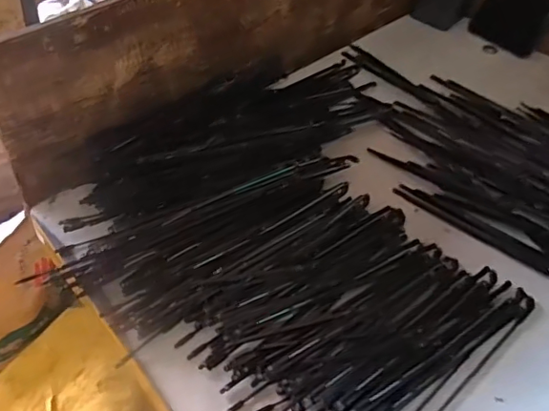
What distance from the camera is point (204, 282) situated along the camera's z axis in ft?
1.358

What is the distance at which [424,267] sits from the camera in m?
0.466

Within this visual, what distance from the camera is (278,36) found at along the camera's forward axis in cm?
57.2

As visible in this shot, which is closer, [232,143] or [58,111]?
[58,111]

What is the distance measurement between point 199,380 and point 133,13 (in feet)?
0.946

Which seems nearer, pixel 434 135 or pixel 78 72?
pixel 78 72

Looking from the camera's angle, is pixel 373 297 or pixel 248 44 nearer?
pixel 373 297

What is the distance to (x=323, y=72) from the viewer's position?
62.0 centimetres

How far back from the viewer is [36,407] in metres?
0.601

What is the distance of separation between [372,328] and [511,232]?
160 millimetres

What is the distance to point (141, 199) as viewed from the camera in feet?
1.546

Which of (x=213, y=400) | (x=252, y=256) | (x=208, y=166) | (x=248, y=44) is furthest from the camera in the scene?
(x=248, y=44)

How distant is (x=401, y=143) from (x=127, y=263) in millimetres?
300

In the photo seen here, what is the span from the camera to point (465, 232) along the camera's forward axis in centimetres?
50.0

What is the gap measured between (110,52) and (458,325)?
344 mm

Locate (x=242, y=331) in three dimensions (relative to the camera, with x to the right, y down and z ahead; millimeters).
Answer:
(-27, 93, 407)

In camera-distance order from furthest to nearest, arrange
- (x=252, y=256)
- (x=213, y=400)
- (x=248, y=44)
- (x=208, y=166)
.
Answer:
(x=248, y=44), (x=208, y=166), (x=252, y=256), (x=213, y=400)

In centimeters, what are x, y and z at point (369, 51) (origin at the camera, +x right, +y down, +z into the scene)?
(10.9, -18.6, 67.2)

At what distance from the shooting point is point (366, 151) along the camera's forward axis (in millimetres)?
553

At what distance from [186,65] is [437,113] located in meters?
0.260

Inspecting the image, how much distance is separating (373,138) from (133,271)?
28.4cm

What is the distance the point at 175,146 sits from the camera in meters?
0.483

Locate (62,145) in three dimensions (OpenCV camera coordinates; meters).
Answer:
(-0.185, -0.052, 0.440)
